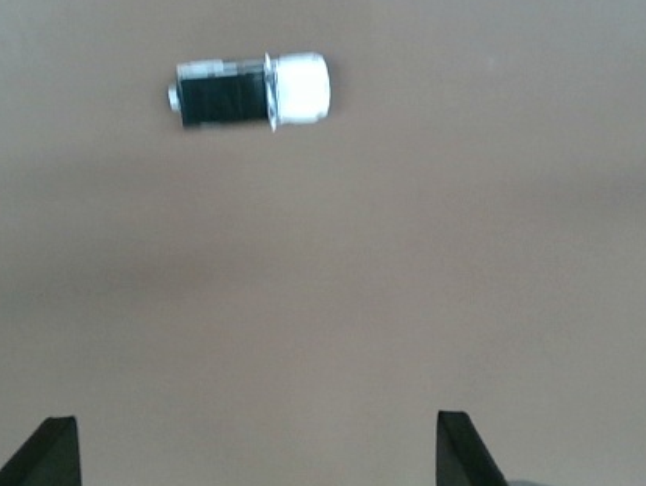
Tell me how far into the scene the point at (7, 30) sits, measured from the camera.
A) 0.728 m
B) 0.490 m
B)
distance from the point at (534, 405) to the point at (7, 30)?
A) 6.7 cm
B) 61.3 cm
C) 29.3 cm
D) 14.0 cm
B)
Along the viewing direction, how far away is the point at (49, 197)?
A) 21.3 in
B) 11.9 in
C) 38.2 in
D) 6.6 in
A)
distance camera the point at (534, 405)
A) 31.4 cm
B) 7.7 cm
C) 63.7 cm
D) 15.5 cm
C)
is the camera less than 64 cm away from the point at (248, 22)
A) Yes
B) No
A)
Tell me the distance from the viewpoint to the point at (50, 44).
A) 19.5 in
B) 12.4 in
A)
